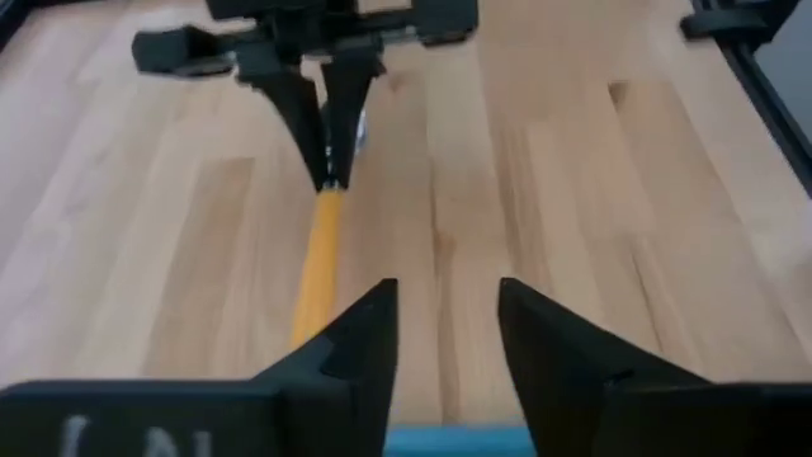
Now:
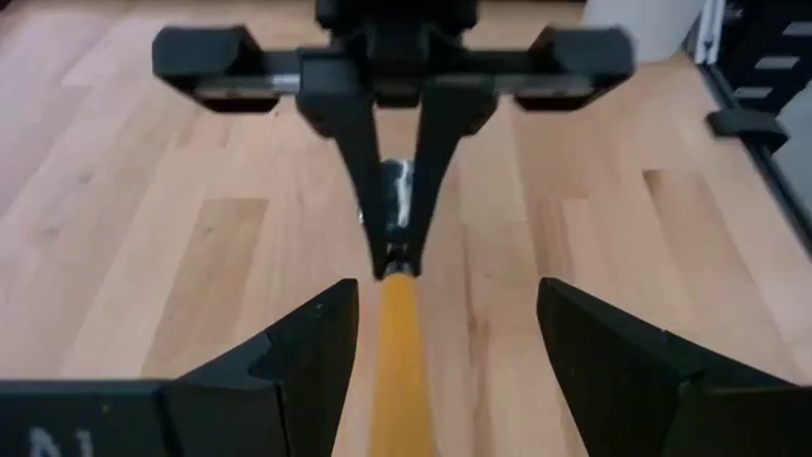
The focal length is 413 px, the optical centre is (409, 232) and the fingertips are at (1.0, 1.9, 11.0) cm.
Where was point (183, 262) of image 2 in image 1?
[185, 220]
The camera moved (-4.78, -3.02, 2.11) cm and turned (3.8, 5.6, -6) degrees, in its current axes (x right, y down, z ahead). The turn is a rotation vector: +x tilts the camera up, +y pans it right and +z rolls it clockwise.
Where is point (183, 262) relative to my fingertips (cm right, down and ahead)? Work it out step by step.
Match in image 1: (185, 220)
Lens distortion: small
Corrected for the turn = (185, 220) rotated by (-3.8, -5.6, 6) degrees = (131, 221)
Parallax in x = 131 - 183 = -52 px
Pixels from centre = 131 - 409 = -278 px
Depth = (focal length × move right - pixels from centre × move ahead) / parallax = (413 × (-4.78) - (-278) × 2.11) / (-52) = (-1974.14 - (-586.58)) / (-52) = -1387.56 / (-52) = 26.7 cm
Right of the camera ≈ -14.8 cm
Down from the camera ≈ 1.9 cm
From the fingertips = (right, down, depth) - fingertips = (-14.8, 1.9, 26.7) - (1.0, 1.9, 11.0) = (-15.8, 0.0, 15.7) cm
Would closing now pinch that exact spot? no
